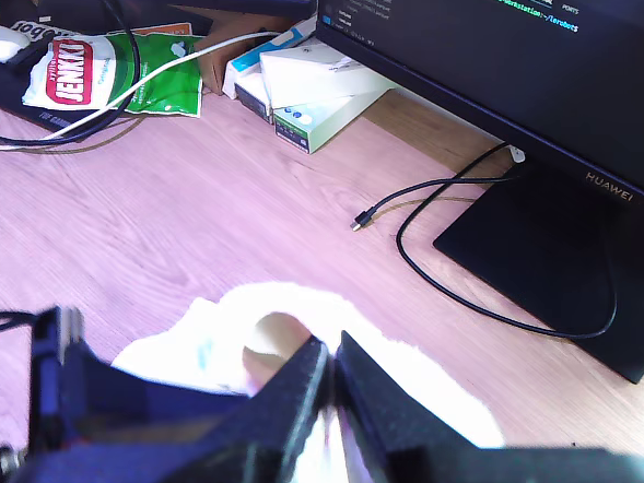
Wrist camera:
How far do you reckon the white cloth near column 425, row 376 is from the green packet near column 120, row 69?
47.4 centimetres
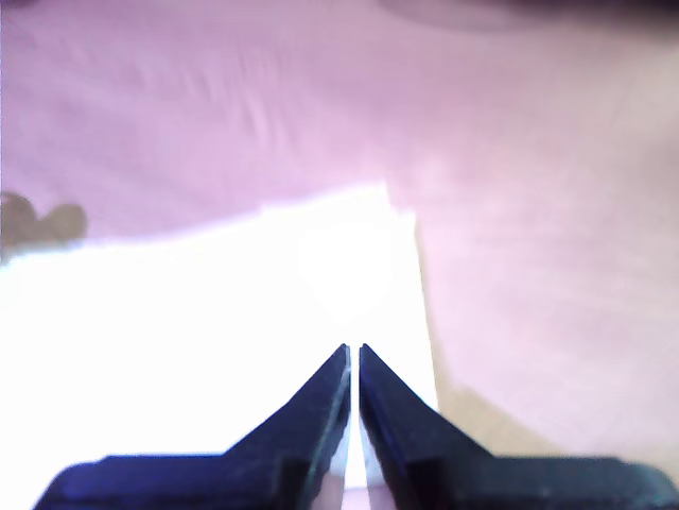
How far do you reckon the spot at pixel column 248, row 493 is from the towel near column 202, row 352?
18.7 centimetres
